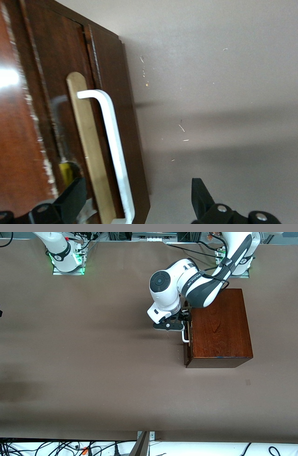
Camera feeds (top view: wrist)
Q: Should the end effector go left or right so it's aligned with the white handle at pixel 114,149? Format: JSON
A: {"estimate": "left"}
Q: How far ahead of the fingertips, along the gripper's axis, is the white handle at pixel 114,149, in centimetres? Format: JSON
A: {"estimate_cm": 2.4}
